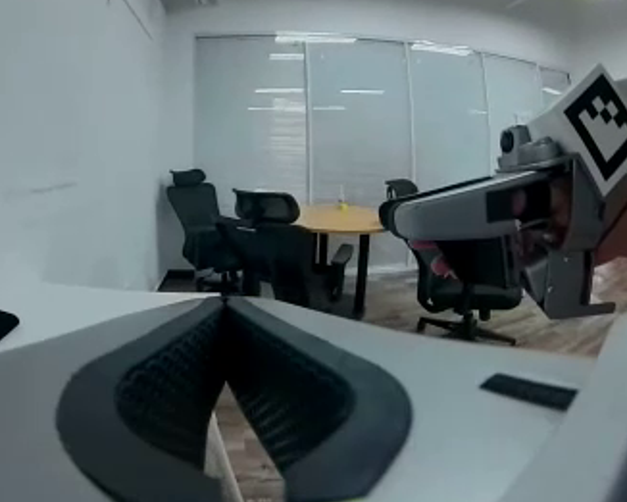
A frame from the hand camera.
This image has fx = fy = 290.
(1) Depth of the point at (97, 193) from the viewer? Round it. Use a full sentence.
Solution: From the lens, the point at (97, 193) is about 1.1 m away.
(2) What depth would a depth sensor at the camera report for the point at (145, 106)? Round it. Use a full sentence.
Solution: The distance from the camera to the point at (145, 106) comes out to 1.6 m.
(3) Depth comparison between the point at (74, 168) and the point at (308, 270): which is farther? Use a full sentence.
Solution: Of the point at (74, 168) and the point at (308, 270), the one sitting further away is the point at (308, 270).
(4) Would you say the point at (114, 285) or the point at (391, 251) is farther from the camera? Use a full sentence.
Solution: For the point at (114, 285) versus the point at (391, 251), the deeper object is the point at (391, 251).
